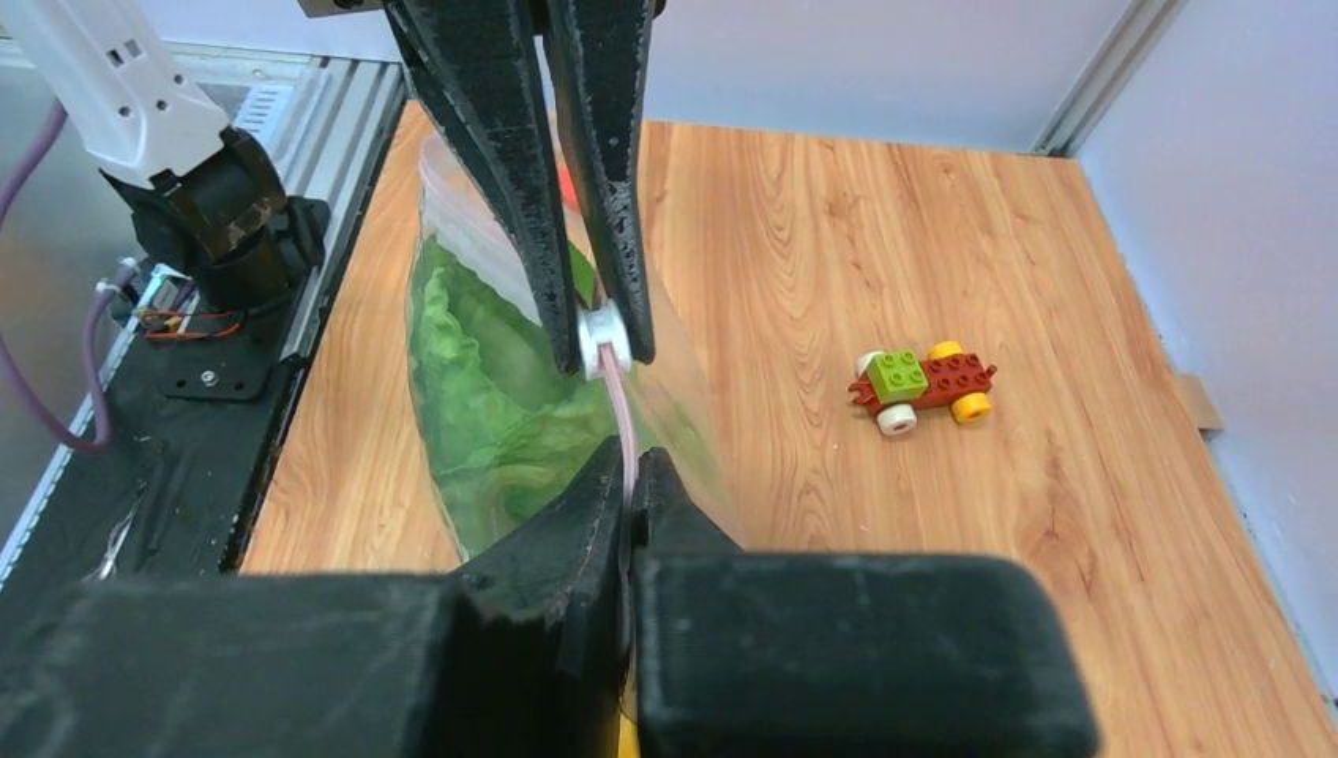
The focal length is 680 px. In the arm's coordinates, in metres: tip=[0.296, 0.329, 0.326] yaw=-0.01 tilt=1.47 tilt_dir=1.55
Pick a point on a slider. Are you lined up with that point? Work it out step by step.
Slider: at (605, 338)
Spot straight below the gripper: (586, 692)
Offset right in the picture ≈ -0.009 m, ignoring height (the point only appears right of the landing spot because of the viewpoint)
Offset up in the picture ≈ 0.012 m
Picture right, in the arm's axes = (cos(yaw), sin(yaw)) = (cos(-0.01), sin(-0.01)) = (1.000, -0.010)
Picture up, in the arm's axes = (-sin(yaw), cos(yaw)) = (0.010, 1.000)
Move = offset right × picture right + offset up × picture up = -0.009 × (1.000, -0.010) + 0.012 × (0.010, 1.000) = (-0.009, 0.012) m
Goal = tip + move = (0.296, 0.329) + (-0.009, 0.012) = (0.287, 0.341) m
Length of the move = √((-0.009)² + 0.012²) = 0.015 m
Lined up (within 0.02 m)? 0.015 < 0.02, so yes
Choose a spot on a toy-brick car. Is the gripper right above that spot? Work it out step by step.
Toy-brick car: at (923, 384)
Spot straight below the gripper: (586, 692)
Offset right in the picture ≈ 0.229 m
Offset up in the picture ≈ 0.202 m
Picture right, in the arm's axes = (cos(yaw), sin(yaw)) = (cos(-0.01), sin(-0.01)) = (1.000, -0.010)
Picture up, in the arm's axes = (-sin(yaw), cos(yaw)) = (0.010, 1.000)
Move = offset right × picture right + offset up × picture up = 0.229 × (1.000, -0.010) + 0.202 × (0.010, 1.000) = (0.231, 0.200) m
Goal = tip + move = (0.296, 0.329) + (0.231, 0.200) = (0.527, 0.529) m
Length of the move = √(0.231² + 0.200²) = 0.306 m
Lined up (within 0.02 m)? 0.306 ≥ 0.02, so no
